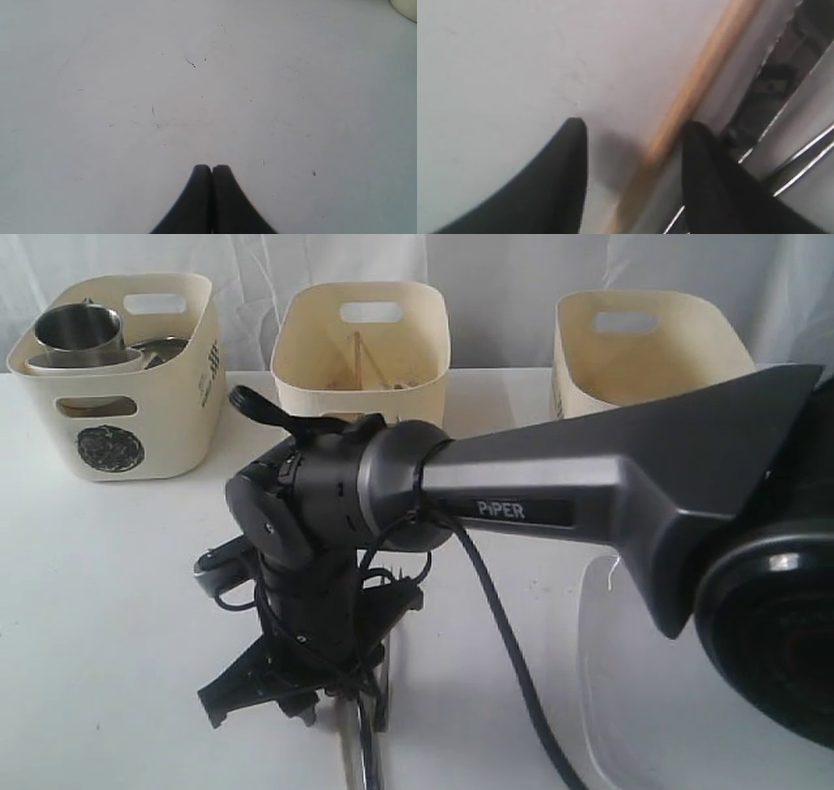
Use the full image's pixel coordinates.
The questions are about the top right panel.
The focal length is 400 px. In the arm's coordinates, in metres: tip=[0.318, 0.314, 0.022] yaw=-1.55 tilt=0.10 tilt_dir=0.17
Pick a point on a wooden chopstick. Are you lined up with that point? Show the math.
Wooden chopstick: at (729, 44)
Spot straight below the gripper: (636, 144)
Offset right in the picture ≈ 0.029 m
Offset up in the picture ≈ 0.036 m
Picture right, in the arm's axes = (cos(yaw), sin(yaw)) = (cos(-1.55), sin(-1.55)) = (0.021, -1.000)
Picture up, in the arm's axes = (-sin(yaw), cos(yaw)) = (1.000, 0.021)
Move = offset right × picture right + offset up × picture up = 0.029 × (0.021, -1.000) + 0.036 × (1.000, 0.021) = (0.037, -0.028) m
Target = tip + move = (0.318, 0.314) + (0.037, -0.028) = (0.355, 0.286) m
Distance to move = √(0.037² + (-0.028)²) = 0.046 m
Lined up (within 0.02 m)? 0.046 ≥ 0.02, so no
